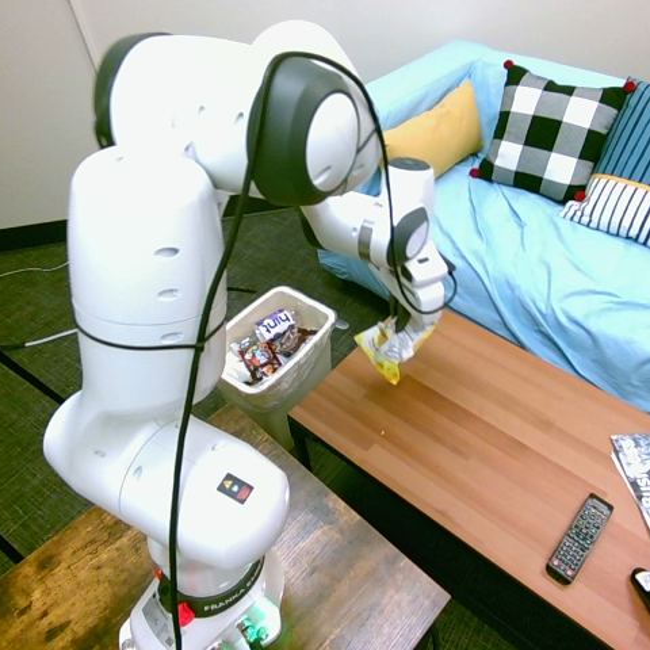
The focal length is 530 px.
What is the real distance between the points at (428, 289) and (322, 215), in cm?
21.4
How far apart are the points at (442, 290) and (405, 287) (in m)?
0.072
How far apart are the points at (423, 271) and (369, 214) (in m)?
0.147
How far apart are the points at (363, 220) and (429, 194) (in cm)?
12.2
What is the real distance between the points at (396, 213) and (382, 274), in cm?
24.1
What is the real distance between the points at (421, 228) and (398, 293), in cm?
19.1
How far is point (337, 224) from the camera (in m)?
0.768
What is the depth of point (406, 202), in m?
0.761
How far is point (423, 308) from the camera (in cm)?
86.5
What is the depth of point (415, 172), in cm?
77.3
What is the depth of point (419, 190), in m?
0.778
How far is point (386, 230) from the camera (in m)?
0.740
